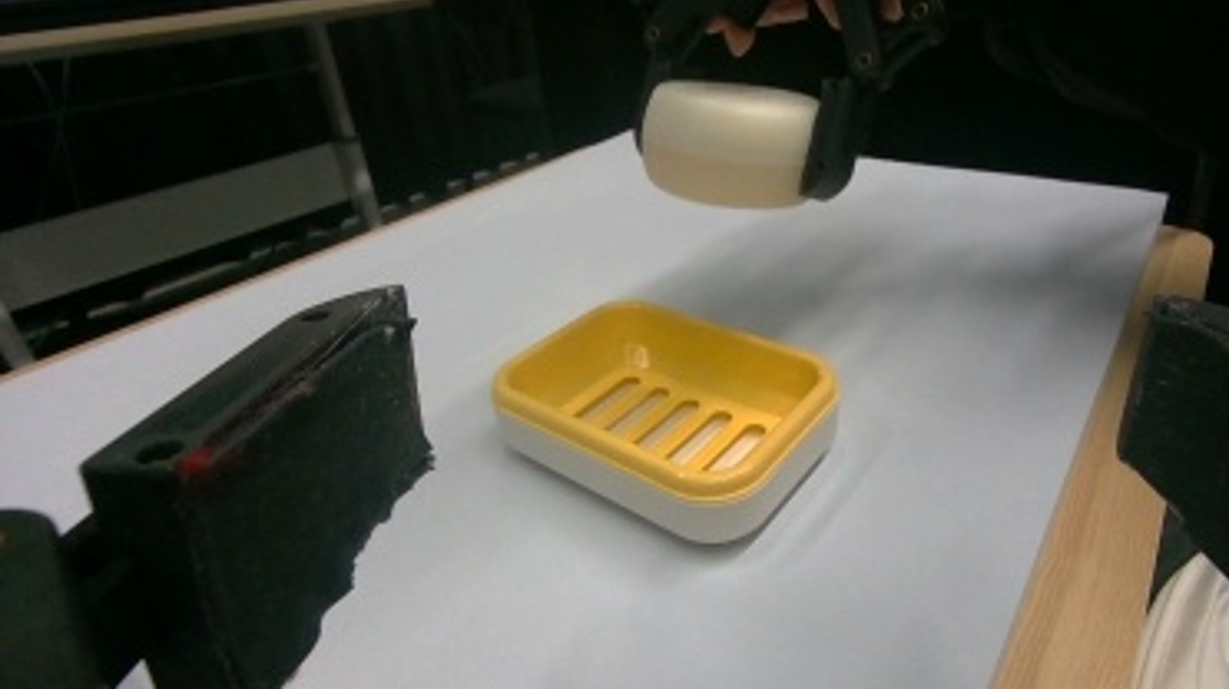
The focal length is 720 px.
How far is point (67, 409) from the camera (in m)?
0.37
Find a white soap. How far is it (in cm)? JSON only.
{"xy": [723, 140], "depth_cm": 23.7}
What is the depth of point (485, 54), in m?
2.53
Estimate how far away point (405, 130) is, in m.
2.42
